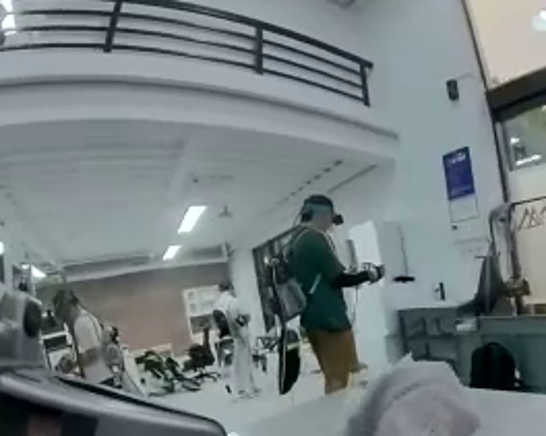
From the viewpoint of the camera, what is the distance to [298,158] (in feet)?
12.687

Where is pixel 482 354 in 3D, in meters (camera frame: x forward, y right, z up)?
(1.617, 1.367, -0.866)

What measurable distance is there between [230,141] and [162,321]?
12.397 feet

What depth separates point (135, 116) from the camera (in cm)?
230.1

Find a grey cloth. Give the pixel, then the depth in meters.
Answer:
[410, 414], 0.082 meters

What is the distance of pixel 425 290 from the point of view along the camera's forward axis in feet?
9.299

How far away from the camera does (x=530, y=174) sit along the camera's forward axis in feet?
7.337

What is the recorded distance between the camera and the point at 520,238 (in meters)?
2.123

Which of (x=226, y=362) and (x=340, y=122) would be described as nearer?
(x=340, y=122)

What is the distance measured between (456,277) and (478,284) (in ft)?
0.968

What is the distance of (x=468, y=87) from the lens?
103.41 inches

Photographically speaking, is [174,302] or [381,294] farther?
[174,302]

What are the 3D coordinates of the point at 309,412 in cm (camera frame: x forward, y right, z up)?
(64.7, 5.9, -44.7)

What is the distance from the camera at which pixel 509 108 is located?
245.0 cm

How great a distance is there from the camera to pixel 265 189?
15.165ft

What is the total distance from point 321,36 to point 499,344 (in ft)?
12.072

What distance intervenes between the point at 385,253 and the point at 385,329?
0.803 meters

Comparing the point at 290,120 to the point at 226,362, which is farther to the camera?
the point at 226,362
